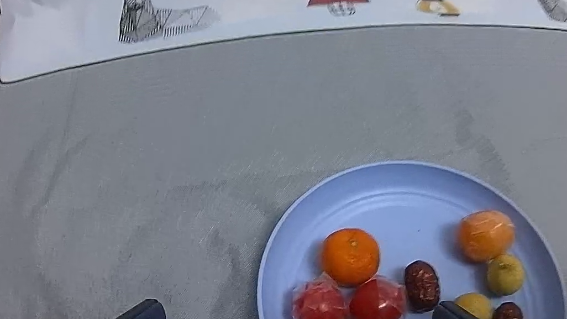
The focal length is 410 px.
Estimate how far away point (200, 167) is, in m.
0.318
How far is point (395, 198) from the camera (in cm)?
29.1
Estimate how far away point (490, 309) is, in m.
0.231
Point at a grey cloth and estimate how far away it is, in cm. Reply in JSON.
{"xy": [30, 208], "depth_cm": 28.2}
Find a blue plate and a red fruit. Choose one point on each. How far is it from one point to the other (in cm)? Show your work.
Blue plate: at (410, 205), depth ≈ 29.0 cm
Red fruit: at (379, 300), depth ≈ 22.3 cm
Offset in the image plane ≈ 6.3 cm
Depth offset = 29.0 - 22.3 = 6.7 cm
Total distance = √(offset in the image plane² + depth offset²) = √(6.3² + 6.7²) = 9.2 cm
